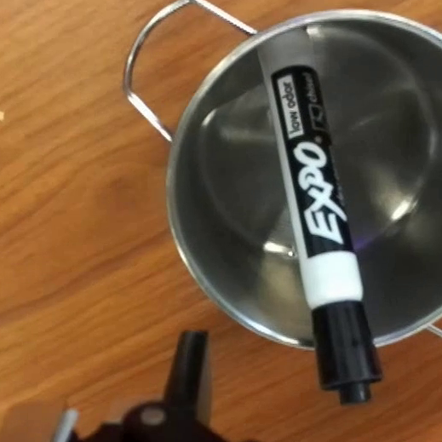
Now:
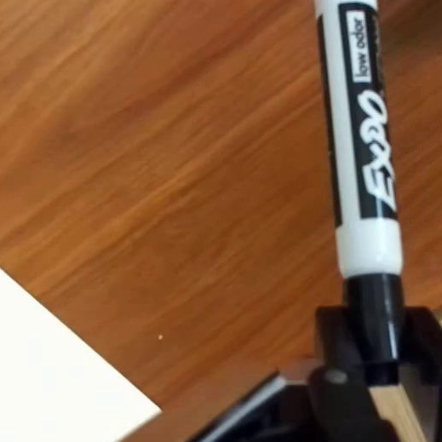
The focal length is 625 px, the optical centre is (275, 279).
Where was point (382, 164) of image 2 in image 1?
moved
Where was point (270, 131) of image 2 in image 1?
[92, 388]
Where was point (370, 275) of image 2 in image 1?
moved
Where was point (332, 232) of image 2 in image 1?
out of view
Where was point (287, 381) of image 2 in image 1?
on the gripper
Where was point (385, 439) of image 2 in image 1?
on the gripper
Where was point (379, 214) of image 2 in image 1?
moved
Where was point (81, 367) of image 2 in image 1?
out of view
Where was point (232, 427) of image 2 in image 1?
on the gripper
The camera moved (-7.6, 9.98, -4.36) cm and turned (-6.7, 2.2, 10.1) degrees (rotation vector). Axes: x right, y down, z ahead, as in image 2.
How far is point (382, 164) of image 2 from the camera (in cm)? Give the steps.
Same point in image 1: it moved, so can't triangulate
Estimated depth ≈ 15.1 cm
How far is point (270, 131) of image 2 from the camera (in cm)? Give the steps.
Same point in image 1: (92, 388)
Lens distortion: small
Without the rotation = (92, 388) rotated by (6.7, -2.2, -10.1) degrees = (85, 347)
Shift in y = 347 − 131 = 216 px
Pixels from centre = 347 − 279 = 68 px
Depth = (focal length × move down − pixels from centre × move ahead) / shift = (625 × 9.98 − 68 × (-4.36)) / 216 = (6237.5 − (-296.48)) / 216 = 6533.98 / 216 = 30.2 cm
